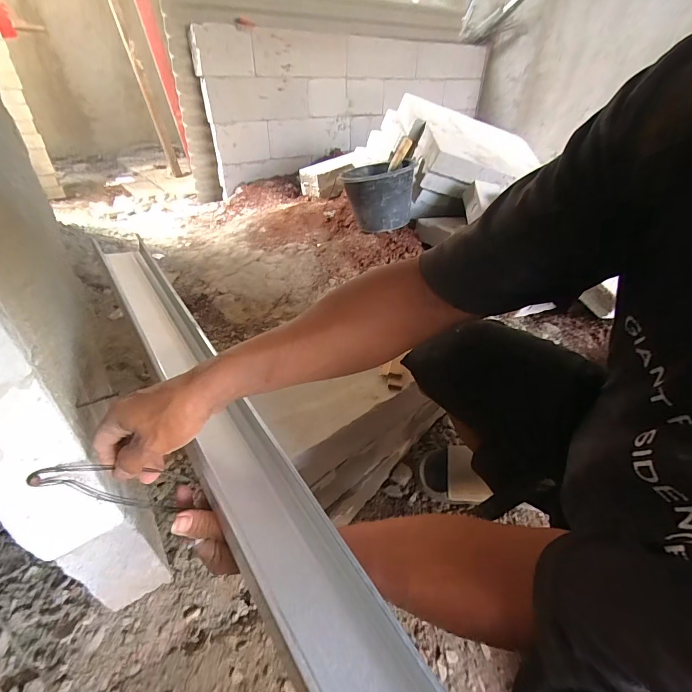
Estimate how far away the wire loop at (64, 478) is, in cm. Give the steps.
Edge pixels: (25, 481), (182, 505)
Actual size ≈ 14.4 cm
Apparent size = sqrt((182 - 25)^2 + (505 - 481)^2) = 159 px
Focal length ≈ 360 px
Depth = focal length * actual size / apparent size = 360 * 14.4 / 159 = 32.6 cm
